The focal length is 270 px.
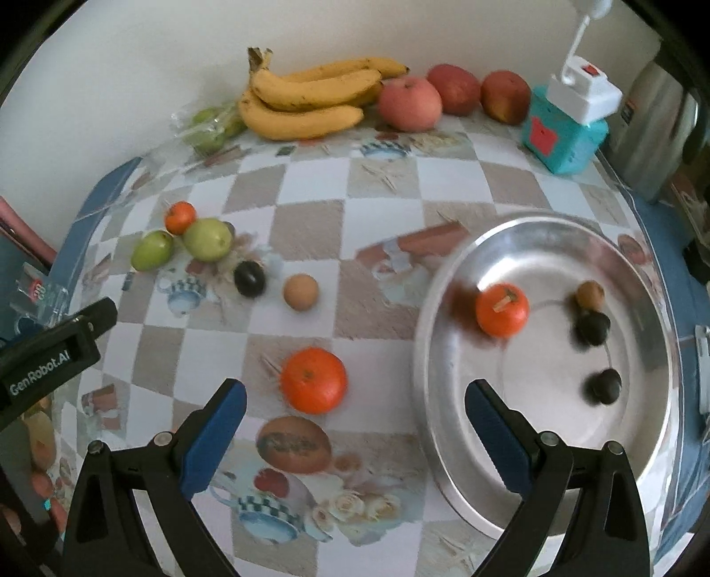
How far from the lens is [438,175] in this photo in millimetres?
230

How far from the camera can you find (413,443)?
0.153 m

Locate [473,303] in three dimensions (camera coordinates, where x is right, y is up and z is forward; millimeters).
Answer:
(83, 2, 176)

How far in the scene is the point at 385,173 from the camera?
238 mm

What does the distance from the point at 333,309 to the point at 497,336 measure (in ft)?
0.375

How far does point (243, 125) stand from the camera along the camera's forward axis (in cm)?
31.6

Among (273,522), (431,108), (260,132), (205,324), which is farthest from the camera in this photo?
(260,132)

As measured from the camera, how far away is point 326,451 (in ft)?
0.518

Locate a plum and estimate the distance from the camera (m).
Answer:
(250,278), 0.192 m

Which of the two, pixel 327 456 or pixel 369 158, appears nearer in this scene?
pixel 327 456

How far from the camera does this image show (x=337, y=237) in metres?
0.218

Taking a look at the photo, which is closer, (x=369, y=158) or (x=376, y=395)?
(x=376, y=395)

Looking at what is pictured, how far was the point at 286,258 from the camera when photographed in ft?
0.715

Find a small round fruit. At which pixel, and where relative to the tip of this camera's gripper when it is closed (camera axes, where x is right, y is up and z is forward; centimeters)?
[301, 291], offset (-3.7, 4.6, 5.4)

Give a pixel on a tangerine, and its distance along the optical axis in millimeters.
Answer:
[502,310], 146 millimeters

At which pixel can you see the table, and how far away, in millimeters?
[382,187], 232 millimeters

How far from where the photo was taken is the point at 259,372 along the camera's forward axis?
0.184m

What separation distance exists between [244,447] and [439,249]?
207 millimetres

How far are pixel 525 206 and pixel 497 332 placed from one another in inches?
5.52

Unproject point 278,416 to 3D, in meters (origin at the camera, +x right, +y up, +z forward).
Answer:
(-0.052, -0.076, 0.171)

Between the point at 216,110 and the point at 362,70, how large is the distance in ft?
0.862
